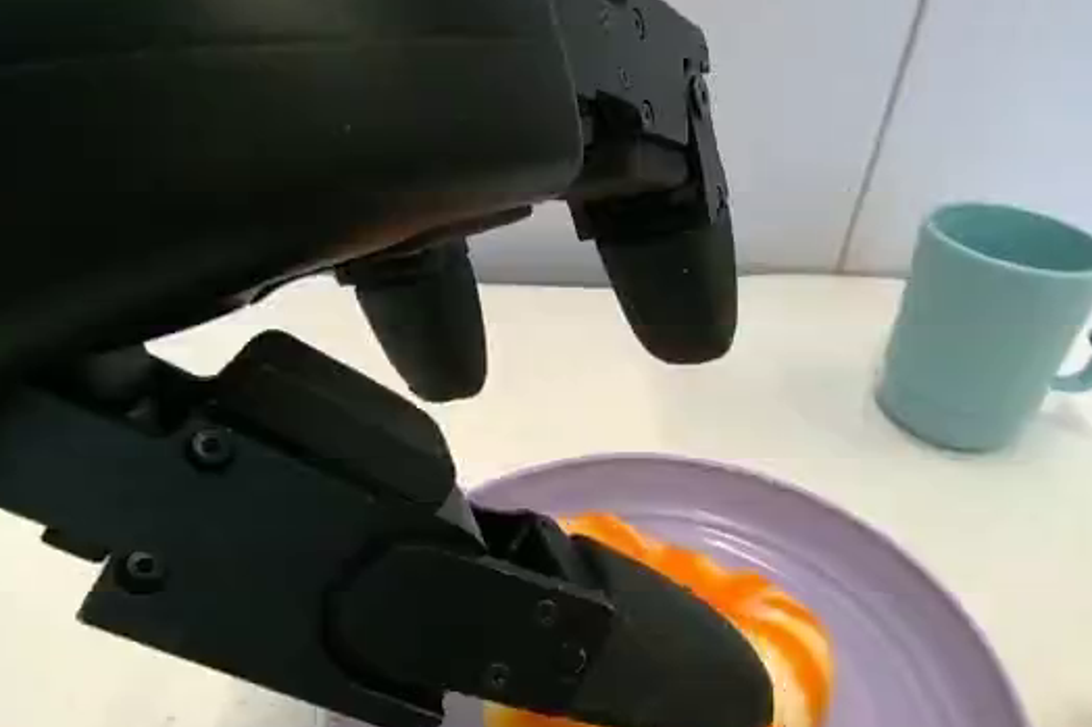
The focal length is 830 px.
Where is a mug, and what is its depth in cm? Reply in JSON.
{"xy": [1007, 282], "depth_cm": 33.0}
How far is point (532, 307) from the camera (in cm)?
46.3
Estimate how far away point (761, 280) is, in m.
0.51
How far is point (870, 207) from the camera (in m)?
0.50
